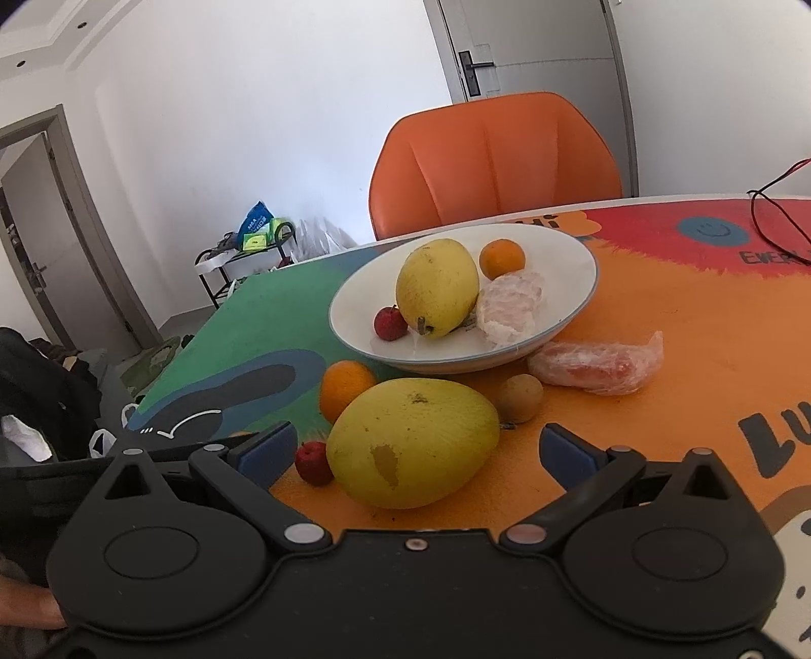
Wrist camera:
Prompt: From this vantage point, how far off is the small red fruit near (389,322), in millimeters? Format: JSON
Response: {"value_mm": 277}

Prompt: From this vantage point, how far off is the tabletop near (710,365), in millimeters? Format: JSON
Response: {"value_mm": 184}

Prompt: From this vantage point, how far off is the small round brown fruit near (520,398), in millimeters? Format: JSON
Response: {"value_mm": 191}

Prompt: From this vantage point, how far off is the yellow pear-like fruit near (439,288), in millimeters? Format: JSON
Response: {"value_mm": 245}

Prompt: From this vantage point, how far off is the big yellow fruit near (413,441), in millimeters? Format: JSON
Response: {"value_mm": 144}

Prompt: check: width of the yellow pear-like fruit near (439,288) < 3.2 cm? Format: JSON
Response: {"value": false}

